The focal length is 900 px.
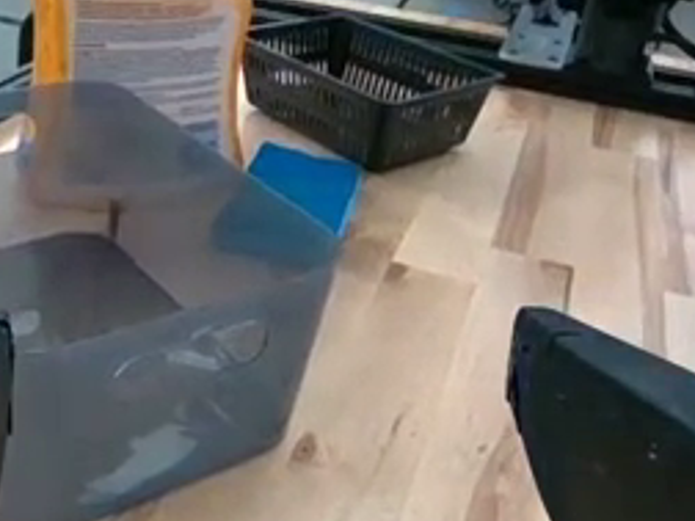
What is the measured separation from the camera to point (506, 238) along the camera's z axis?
521mm

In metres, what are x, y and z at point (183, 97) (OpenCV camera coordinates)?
(-0.088, -0.087, 0.468)

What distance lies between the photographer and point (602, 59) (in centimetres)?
73.2

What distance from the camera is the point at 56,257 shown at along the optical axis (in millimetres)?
428

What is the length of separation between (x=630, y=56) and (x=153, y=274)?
46.4 centimetres

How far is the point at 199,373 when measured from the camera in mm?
290

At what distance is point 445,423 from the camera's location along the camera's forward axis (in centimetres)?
37.5

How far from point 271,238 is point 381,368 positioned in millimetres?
89

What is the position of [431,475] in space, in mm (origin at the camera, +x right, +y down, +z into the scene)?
(29, 79, 347)

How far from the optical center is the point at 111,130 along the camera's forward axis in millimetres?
422

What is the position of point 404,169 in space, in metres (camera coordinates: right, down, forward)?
(0.033, -0.058, 0.579)

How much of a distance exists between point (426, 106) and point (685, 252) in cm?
16.5

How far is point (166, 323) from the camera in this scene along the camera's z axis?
0.27 m

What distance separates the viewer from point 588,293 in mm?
480

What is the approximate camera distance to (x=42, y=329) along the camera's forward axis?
0.38 m

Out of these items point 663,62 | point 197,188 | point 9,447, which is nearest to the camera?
point 9,447

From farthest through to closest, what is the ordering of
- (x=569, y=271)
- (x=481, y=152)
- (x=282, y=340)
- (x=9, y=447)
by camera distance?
1. (x=481, y=152)
2. (x=569, y=271)
3. (x=282, y=340)
4. (x=9, y=447)

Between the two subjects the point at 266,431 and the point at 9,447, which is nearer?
the point at 9,447

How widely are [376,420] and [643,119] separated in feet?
1.45

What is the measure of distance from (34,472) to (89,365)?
0.04m

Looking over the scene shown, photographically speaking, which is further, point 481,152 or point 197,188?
point 481,152

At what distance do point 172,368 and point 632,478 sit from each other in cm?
20.7

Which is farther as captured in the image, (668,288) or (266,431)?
(668,288)
